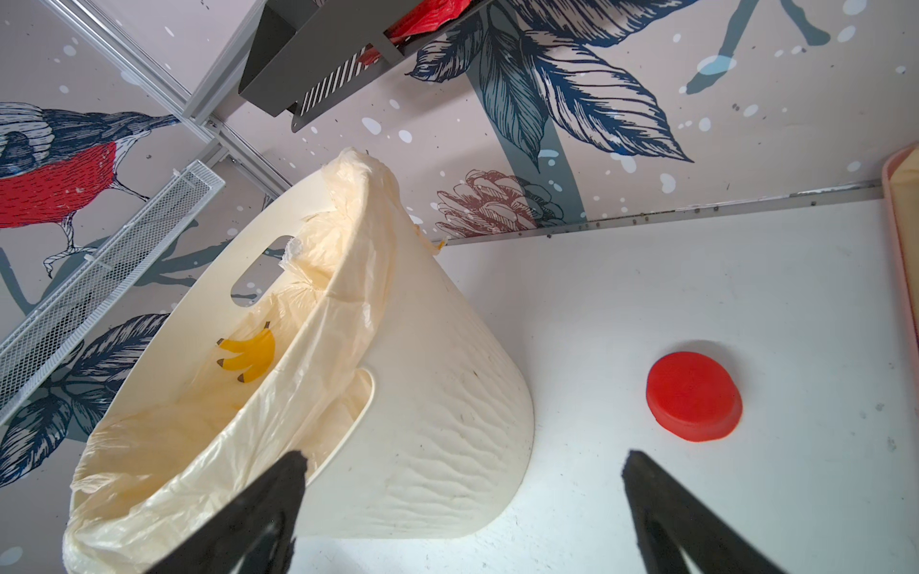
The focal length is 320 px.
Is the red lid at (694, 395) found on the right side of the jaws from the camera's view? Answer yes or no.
Yes.
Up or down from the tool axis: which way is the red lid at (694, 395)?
You'd move down.
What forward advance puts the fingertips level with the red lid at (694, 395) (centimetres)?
15.0 centimetres or so.
